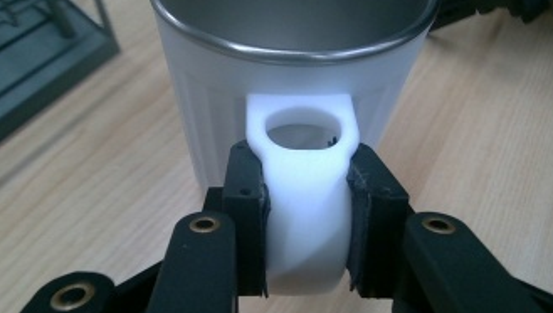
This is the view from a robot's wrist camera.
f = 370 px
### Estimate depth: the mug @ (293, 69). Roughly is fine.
Approx. 0.09 m

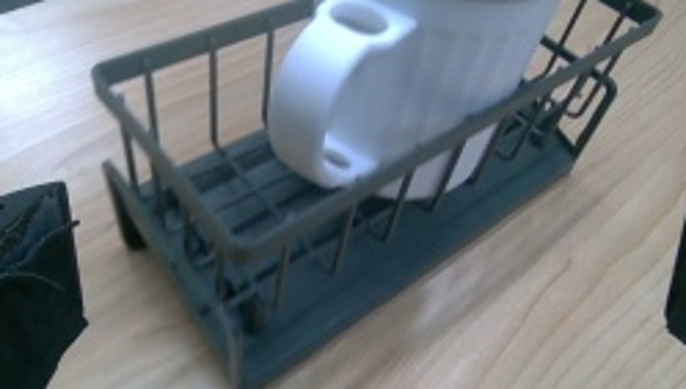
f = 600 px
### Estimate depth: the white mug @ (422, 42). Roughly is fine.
Approx. 0.19 m

